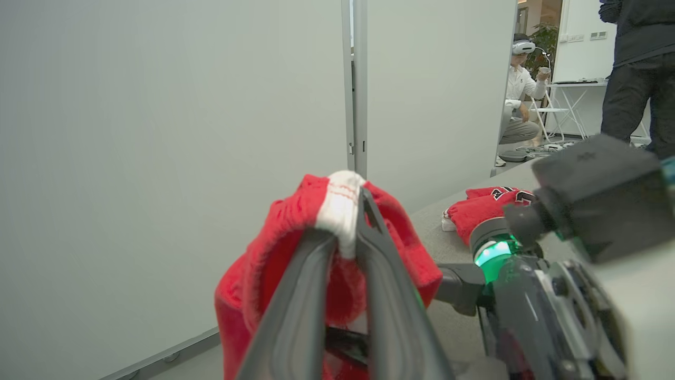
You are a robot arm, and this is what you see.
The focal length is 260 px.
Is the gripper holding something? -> Yes, the gripper's jaws are pinching a piece of fabric.
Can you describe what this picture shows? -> A gripper holds up a red and white piece of cloth in front of pale panels, with another robot arm and more red fabric on a surface to the right, and two people in the background.
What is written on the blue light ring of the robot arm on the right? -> The glowing ring on that arm is green rather than blue, and no writing can be made out on it.
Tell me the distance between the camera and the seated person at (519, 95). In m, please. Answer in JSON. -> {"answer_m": 2.281}
